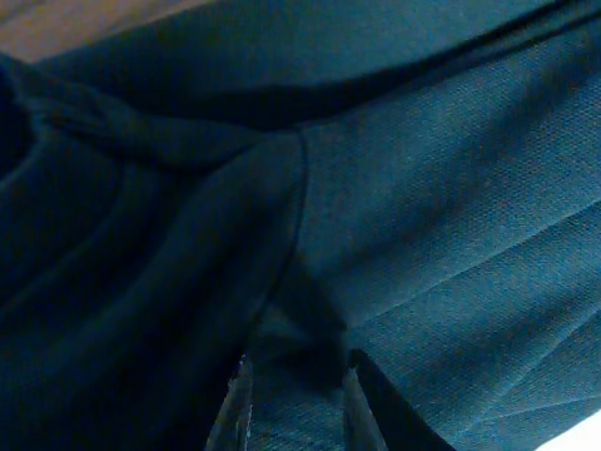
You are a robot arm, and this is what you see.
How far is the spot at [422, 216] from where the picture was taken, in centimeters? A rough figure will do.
10 centimeters
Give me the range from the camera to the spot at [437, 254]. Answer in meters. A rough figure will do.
0.11 meters
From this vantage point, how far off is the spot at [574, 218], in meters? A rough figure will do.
0.11 meters
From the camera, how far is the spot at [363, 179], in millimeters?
101 millimeters
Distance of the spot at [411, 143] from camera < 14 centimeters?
yes
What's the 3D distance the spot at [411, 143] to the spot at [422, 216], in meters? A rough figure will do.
0.02 meters
